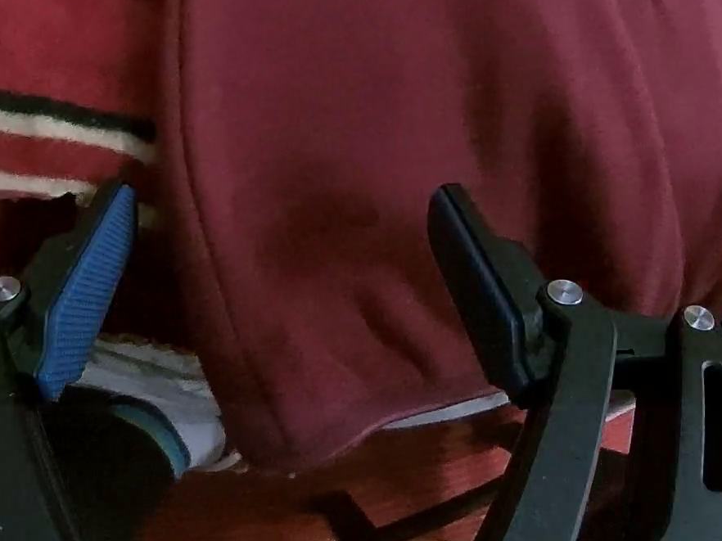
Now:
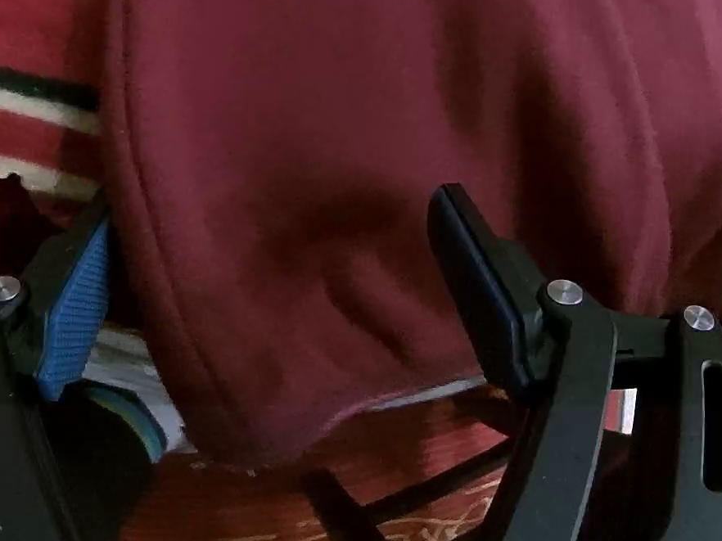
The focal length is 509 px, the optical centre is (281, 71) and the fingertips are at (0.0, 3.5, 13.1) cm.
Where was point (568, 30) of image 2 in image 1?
[584, 67]
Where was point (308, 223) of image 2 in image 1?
[338, 246]
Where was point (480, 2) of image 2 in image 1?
[500, 42]
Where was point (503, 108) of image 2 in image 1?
[522, 143]
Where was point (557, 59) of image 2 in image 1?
[574, 96]
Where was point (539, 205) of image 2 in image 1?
[555, 232]
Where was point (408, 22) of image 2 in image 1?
[434, 62]
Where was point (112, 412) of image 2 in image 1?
[138, 427]
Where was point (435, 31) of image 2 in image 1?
[458, 71]
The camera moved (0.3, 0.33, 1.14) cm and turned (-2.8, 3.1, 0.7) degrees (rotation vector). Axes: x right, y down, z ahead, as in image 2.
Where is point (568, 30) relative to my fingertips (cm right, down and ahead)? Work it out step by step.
Same point in image 1: (584, 67)
Lens distortion: too large to triangulate
Depth ≈ 15.2 cm
Right of the camera ≈ 9.7 cm
Down from the camera ≈ -1.4 cm
Offset = (right, down, depth) − fingertips = (9.7, -1.4, 15.2) − (0.0, 3.5, 13.1) = (9.7, -4.9, 2.1) cm
Would the fingertips close on that exact spot? no
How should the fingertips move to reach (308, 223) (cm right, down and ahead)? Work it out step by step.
Same point in image 1: (338, 246)
Lens distortion: small
Corrected for the turn = (338, 246) rotated by (2.8, -3.1, -0.7) degrees = (312, 217)
Parallax in y = 217 − 223 = -6 px, too small to triangulate
Depth ≈ 11.6 cm
Right of the camera = (x − centre x) × depth / focal length = (308 − 281) × 11.6 / 509 = 0.6 cm
Down from the camera = (y − centre y) × depth / focal length = (223 − 71) × 11.6 / 509 = 3.5 cm
Offset = (right, down, depth) − fingertips = (0.6, 3.5, 11.6) − (0.0, 3.5, 13.1) = (0.6, 0.0, -1.5) cm
Would the fingertips close on that exact spot? yes
